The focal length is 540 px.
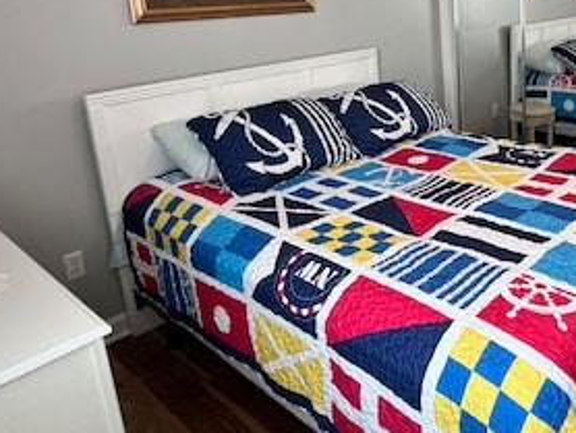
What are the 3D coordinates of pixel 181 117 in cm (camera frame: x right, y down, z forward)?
(-45, -46, 260)

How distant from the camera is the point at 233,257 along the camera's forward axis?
71.4 inches

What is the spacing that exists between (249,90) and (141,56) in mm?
497

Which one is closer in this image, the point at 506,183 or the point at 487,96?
the point at 506,183

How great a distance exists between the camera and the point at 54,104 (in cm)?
236

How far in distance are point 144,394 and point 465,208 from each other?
1383 millimetres

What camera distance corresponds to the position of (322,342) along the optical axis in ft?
4.87

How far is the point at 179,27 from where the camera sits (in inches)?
99.5

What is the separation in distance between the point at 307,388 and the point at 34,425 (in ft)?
2.02

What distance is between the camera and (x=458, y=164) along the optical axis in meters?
2.18

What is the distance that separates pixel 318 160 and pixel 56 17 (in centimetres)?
112

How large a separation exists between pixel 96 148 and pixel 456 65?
2216mm

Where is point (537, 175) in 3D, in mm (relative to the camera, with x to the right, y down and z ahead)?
(949, -145, 1935)

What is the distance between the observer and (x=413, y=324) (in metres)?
1.28

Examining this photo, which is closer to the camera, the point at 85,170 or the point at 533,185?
the point at 533,185

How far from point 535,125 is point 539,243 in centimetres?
206

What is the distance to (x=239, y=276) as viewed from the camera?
177 cm

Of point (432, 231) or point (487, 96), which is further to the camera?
point (487, 96)

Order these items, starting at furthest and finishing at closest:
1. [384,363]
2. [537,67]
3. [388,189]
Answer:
[537,67]
[388,189]
[384,363]

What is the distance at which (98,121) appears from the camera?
2409 millimetres

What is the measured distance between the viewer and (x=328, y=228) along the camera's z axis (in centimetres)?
178

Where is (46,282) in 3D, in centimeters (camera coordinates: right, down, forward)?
(-54, 13, 153)

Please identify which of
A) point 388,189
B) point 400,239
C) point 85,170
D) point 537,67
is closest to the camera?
point 400,239
